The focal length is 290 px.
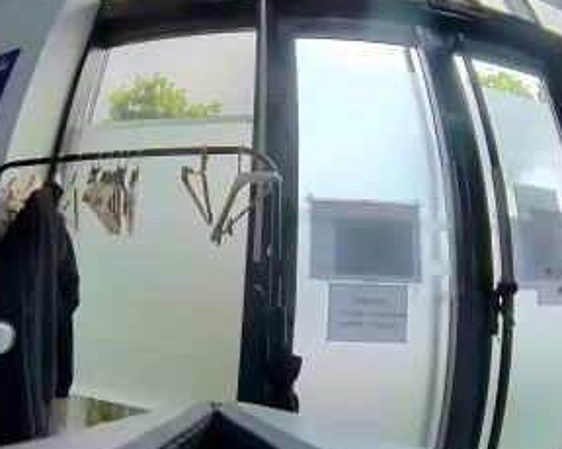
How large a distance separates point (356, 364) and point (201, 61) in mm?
1487

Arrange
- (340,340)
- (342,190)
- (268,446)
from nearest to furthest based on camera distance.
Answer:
(268,446)
(340,340)
(342,190)

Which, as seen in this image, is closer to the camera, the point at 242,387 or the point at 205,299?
the point at 242,387

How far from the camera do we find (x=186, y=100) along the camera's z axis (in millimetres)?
1271

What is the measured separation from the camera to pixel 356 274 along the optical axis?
3.466ft

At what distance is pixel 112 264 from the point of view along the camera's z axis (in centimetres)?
104.3

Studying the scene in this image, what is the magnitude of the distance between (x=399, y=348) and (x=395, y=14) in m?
1.516

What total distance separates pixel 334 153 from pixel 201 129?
21.85 inches

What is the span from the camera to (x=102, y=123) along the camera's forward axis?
1.210 meters

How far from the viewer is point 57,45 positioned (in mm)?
1013

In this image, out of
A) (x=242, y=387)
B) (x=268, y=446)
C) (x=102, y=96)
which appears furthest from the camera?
(x=102, y=96)

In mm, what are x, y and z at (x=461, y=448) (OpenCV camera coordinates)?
(715, 801, 879)

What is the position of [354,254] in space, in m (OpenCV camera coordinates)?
(0.266, 0.107, 1.075)

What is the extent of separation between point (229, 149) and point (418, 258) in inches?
30.72

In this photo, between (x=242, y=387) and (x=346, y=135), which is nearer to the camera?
(x=242, y=387)

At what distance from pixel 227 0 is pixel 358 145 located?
97.4 centimetres

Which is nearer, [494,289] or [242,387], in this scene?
[242,387]

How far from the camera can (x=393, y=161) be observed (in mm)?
1174

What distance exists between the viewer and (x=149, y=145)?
1.180 m

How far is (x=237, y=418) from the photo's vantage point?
89 millimetres

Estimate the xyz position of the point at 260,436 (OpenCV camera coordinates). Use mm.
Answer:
(-4, 65, 78)

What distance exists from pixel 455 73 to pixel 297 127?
2.634 ft

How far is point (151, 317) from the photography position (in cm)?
99.9
